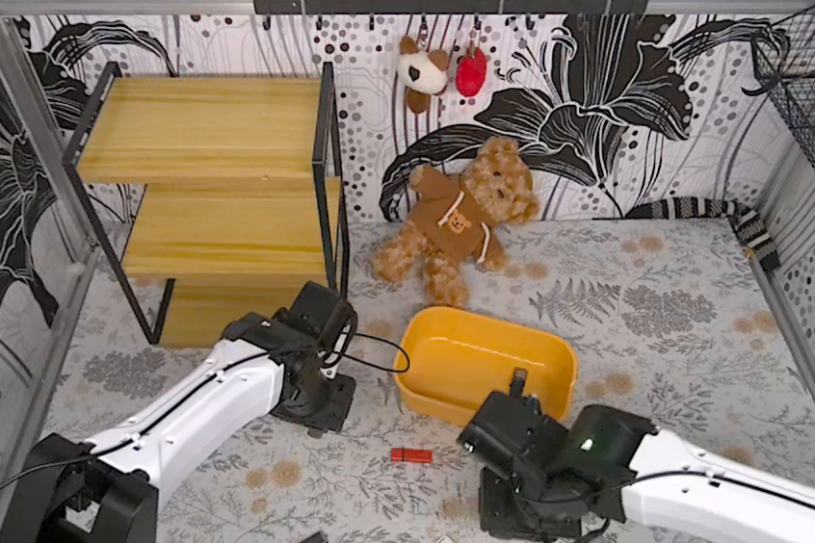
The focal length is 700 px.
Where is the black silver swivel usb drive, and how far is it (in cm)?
(316, 541), 88.2 cm
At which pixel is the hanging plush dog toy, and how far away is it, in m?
(424, 74), 0.962 m
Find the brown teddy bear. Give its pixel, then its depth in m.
(460, 221), 1.122 m
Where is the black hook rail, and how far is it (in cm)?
(263, 4), 91.9 cm
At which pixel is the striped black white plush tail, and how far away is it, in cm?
(752, 226), 122.9 cm
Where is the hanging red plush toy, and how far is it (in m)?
(471, 69), 0.960 m
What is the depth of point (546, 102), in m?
1.097
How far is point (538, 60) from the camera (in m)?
1.044
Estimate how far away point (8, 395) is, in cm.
102.9
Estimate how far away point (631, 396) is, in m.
1.013
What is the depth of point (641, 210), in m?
1.247
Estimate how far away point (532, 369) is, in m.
1.032
